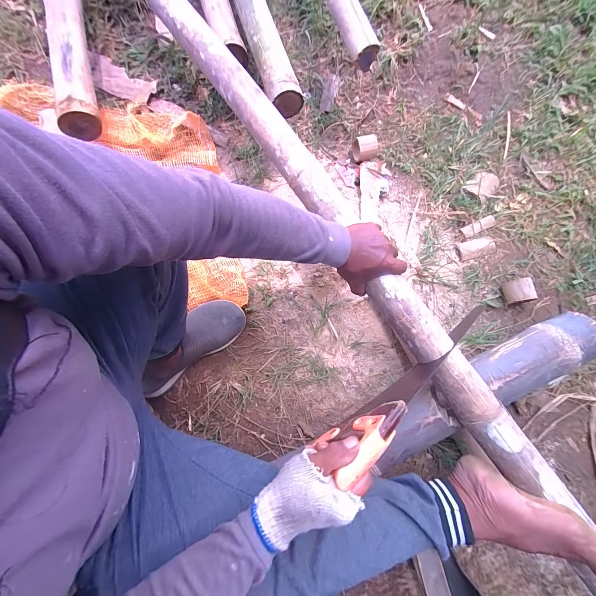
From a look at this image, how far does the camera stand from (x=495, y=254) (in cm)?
73.3

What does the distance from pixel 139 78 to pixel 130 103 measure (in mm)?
135

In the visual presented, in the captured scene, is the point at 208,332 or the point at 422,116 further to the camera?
the point at 422,116

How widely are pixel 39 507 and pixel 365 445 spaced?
29.8cm

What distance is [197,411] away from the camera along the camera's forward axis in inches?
23.69

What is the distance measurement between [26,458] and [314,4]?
1.161 m

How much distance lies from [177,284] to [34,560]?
0.322m

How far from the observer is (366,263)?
0.437m

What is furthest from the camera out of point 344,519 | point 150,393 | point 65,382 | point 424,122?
point 424,122

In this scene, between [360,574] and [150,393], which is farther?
[150,393]

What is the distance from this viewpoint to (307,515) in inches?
11.62

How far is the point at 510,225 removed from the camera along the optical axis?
29.70 inches

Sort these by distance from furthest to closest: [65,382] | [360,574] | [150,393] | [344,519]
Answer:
[150,393] → [360,574] → [344,519] → [65,382]

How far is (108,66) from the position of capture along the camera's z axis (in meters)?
0.783

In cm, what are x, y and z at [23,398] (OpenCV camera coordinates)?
(-17.0, 6.3, 16.9)

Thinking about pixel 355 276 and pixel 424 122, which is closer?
pixel 355 276

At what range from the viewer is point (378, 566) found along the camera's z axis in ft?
1.306

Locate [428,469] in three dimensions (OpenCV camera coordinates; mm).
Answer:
(277, 366, 581)

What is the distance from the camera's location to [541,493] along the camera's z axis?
42.0 centimetres

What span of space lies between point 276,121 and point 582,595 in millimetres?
1100

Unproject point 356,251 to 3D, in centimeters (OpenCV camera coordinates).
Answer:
(9.2, -7.2, 42.9)

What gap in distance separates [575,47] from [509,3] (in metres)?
0.243

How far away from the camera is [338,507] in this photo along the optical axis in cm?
29.4
